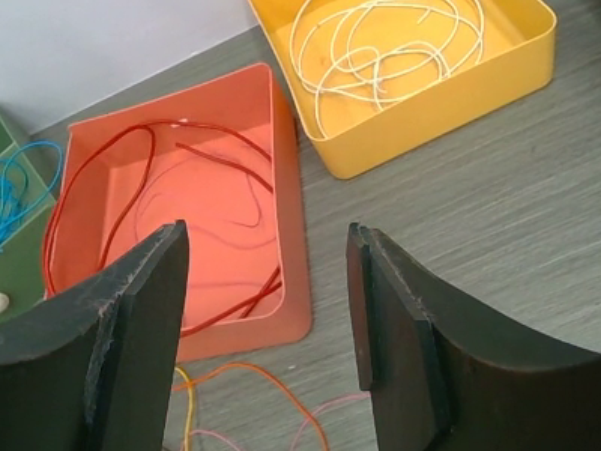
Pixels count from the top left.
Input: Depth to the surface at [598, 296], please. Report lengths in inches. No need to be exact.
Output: 14 in
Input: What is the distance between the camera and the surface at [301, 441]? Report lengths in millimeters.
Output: 374 mm
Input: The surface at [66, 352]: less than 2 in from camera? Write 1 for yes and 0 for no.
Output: 0
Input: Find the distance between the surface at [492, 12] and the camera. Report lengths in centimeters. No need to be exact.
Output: 47 cm
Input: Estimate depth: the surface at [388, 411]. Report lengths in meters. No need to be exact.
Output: 0.11 m
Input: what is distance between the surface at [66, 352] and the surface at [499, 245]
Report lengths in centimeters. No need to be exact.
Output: 35 cm
